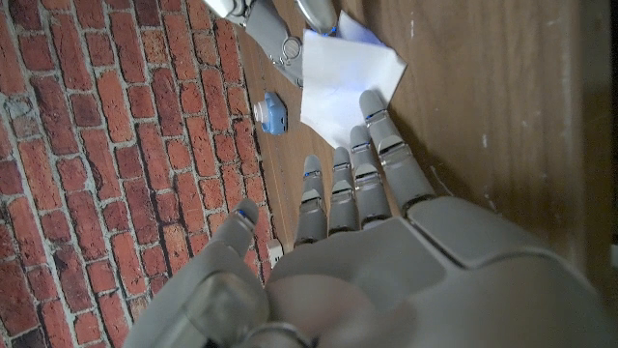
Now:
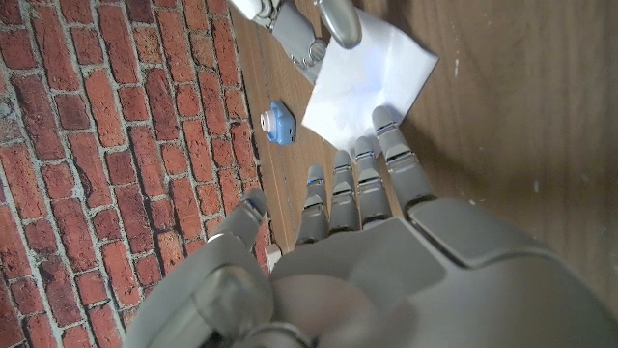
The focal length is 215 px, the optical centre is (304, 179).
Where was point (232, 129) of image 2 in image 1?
[234, 124]
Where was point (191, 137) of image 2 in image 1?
[195, 133]
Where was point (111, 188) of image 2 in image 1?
[120, 181]
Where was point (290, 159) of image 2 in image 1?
[284, 149]
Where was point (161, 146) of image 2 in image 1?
[166, 141]
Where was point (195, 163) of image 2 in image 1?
[198, 158]
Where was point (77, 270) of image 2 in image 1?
[89, 259]
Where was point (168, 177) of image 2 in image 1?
[173, 171]
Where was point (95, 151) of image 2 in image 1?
[105, 146]
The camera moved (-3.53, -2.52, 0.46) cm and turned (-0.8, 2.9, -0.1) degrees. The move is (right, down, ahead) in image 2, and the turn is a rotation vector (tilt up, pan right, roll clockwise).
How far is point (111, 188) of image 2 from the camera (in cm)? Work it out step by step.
Same point in image 1: (120, 181)
Lens distortion: small
Without the rotation = (120, 181) rotated by (0.8, -2.9, 0.1) degrees = (100, 178)
Parallax in x = 100 - 111 = -11 px
Pixels from centre = 100 - 304 = -204 px
Depth = (focal length × move right - pixels from centre × move ahead) / parallax = (215 × (-3.53) - (-204) × 0.46) / (-11) = (-758.95 - (-93.84)) / (-11) = -665.11 / (-11) = 60.5 cm
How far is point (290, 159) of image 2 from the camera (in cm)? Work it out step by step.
Same point in image 1: (284, 149)
Lens distortion: small
Without the rotation = (284, 149) rotated by (0.8, -2.9, 0.1) degrees = (273, 146)
Parallax in x = 273 - 290 = -17 px
Pixels from centre = 273 - 304 = -31 px
Depth = (focal length × move right - pixels from centre × move ahead) / parallax = (215 × (-3.53) - (-31) × 0.46) / (-17) = (-758.95 - (-14.26)) / (-17) = -744.69 / (-17) = 43.8 cm
